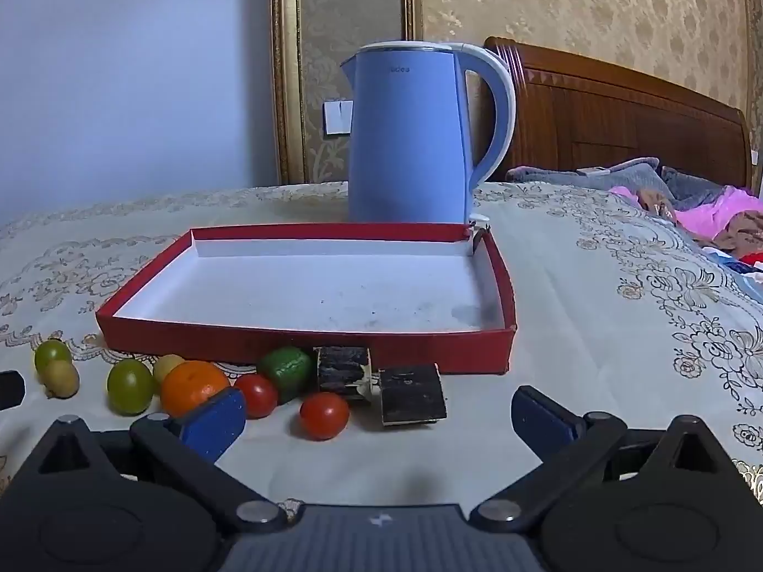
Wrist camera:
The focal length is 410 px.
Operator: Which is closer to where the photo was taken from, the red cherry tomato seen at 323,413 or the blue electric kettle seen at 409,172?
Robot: The red cherry tomato is in front.
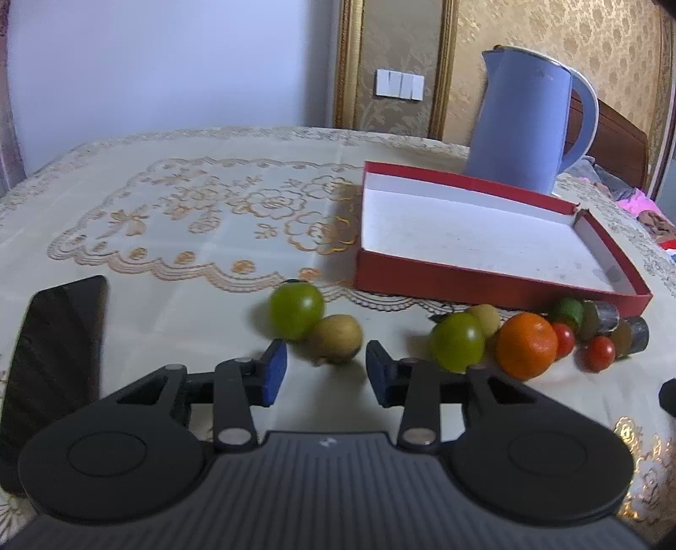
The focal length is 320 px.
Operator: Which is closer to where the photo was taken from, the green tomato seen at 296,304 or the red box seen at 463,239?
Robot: The green tomato is in front.
